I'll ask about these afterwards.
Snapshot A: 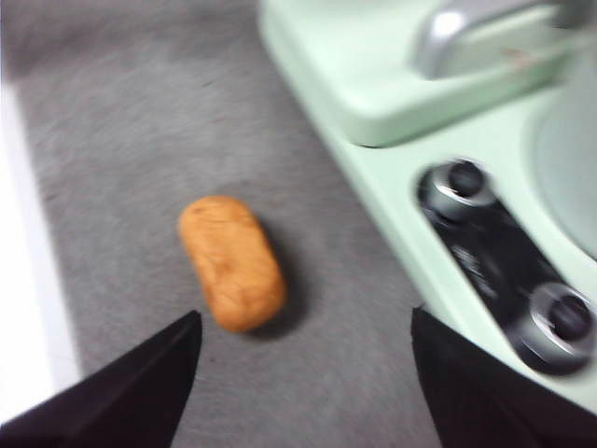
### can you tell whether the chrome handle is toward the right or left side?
Right

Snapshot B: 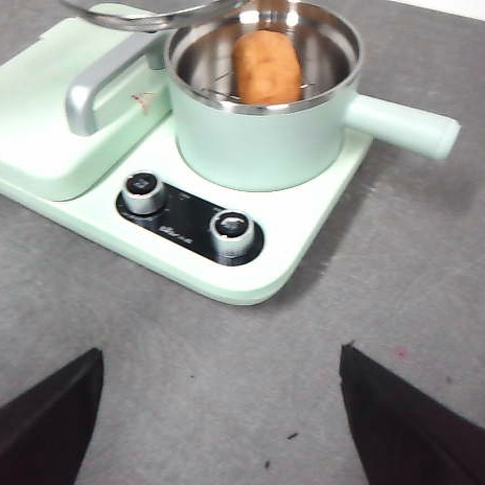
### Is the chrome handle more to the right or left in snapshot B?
Left

